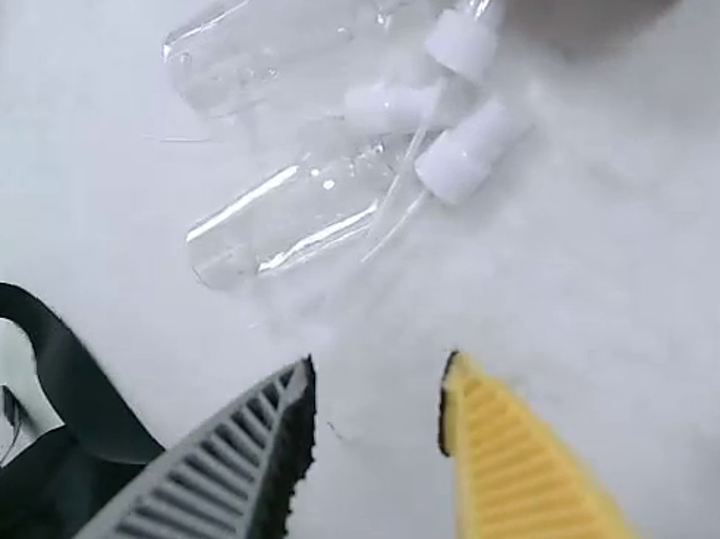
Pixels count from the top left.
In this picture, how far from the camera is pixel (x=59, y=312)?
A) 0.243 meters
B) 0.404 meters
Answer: B) 0.404 meters
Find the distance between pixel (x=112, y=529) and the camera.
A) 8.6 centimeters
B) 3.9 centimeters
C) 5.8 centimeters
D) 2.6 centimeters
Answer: A) 8.6 centimeters
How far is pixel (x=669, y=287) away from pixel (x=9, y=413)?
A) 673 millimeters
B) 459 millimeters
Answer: B) 459 millimeters
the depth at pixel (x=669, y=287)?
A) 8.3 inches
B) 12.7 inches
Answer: A) 8.3 inches
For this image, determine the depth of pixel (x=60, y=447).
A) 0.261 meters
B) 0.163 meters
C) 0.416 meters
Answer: C) 0.416 meters
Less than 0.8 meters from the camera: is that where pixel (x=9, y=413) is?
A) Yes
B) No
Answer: A) Yes
